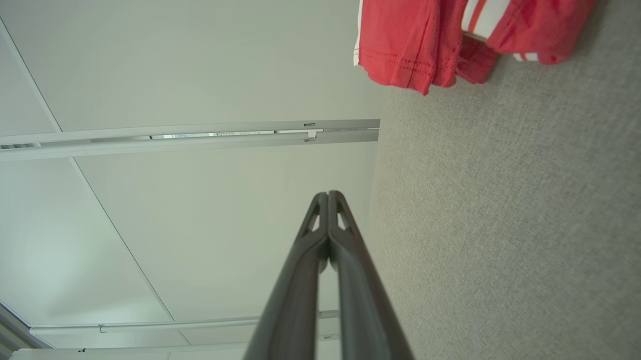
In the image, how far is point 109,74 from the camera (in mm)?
648

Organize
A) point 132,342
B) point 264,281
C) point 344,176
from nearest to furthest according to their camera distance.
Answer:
point 344,176, point 264,281, point 132,342

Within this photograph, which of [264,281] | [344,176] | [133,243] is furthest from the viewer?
[264,281]

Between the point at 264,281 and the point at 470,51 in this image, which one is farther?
the point at 264,281

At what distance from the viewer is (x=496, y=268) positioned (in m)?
0.167

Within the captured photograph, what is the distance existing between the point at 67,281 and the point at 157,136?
89.5 cm

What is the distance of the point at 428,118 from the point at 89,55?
33.74 inches

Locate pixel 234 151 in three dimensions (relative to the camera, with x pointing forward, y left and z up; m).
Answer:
(0.792, 0.280, 0.091)

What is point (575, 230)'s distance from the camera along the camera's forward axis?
117 millimetres

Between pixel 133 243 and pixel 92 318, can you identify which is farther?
pixel 92 318

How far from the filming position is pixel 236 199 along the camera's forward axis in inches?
35.01

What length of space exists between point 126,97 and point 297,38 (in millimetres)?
513

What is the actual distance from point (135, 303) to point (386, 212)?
4.608ft

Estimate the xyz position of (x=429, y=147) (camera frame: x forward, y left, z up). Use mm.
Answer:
(245, -107, 32)

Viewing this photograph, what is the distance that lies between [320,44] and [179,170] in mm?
601

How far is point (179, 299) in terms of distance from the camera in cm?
118.5

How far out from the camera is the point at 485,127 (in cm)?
17.1

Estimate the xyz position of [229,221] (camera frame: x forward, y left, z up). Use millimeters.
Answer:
(942, 352, -160)

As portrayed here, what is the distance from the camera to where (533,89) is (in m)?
0.133

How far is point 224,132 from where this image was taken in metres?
0.763

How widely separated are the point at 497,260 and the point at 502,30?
141 millimetres

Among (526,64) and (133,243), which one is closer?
(526,64)

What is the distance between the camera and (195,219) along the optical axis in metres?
0.930
